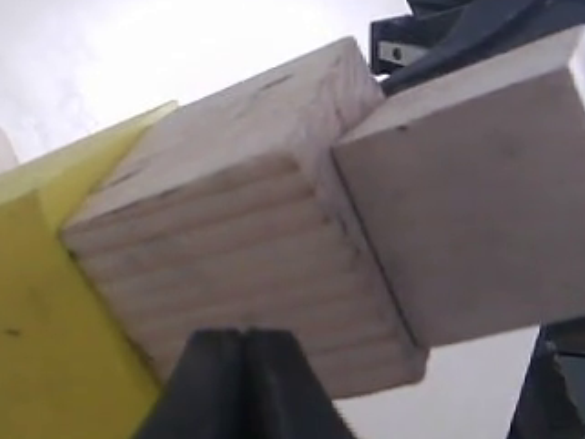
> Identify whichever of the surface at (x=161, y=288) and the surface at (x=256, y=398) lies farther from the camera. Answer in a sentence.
I'd go with the surface at (x=161, y=288).
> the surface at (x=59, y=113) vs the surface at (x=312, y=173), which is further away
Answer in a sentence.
The surface at (x=59, y=113) is farther.
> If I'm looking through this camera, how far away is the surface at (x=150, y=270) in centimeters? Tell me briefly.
About 16.2 cm.
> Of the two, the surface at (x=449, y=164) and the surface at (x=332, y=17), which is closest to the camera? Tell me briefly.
The surface at (x=449, y=164), by the look of it.
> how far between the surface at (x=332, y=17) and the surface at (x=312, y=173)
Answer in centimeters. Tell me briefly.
Close to 59.6 cm.
